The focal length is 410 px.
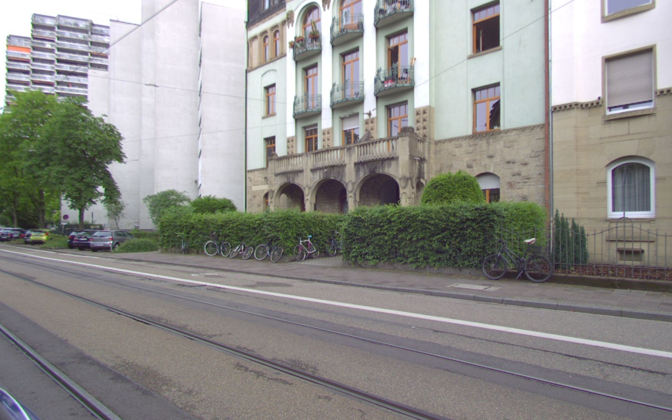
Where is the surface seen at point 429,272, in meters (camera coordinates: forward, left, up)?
(11.79, -2.78, -1.78)

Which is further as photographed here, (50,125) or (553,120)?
(50,125)

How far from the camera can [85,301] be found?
8088 mm

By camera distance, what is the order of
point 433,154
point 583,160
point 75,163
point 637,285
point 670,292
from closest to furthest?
1. point 670,292
2. point 637,285
3. point 583,160
4. point 433,154
5. point 75,163

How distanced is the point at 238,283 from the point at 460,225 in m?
6.31

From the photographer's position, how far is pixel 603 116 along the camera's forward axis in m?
14.3

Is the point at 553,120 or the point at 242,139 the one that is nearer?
the point at 553,120

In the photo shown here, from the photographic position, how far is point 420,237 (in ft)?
40.7

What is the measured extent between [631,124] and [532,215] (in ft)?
16.4

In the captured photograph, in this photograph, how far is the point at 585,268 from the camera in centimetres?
1029

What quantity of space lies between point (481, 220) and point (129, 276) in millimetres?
10738

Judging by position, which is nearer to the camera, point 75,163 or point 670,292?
point 670,292

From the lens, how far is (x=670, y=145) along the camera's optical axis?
510 inches

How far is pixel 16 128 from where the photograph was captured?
144ft

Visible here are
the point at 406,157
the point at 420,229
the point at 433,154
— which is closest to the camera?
the point at 420,229

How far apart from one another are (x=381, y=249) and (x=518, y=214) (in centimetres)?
436

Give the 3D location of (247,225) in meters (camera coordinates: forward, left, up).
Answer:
(18.43, 3.95, -0.66)

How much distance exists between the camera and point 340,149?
20167mm

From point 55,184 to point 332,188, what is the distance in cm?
2699

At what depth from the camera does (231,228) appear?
760 inches

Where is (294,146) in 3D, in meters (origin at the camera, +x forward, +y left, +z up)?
(24.82, 2.51, 3.74)

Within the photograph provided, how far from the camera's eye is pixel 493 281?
9860 mm

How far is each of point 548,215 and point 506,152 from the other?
174 inches
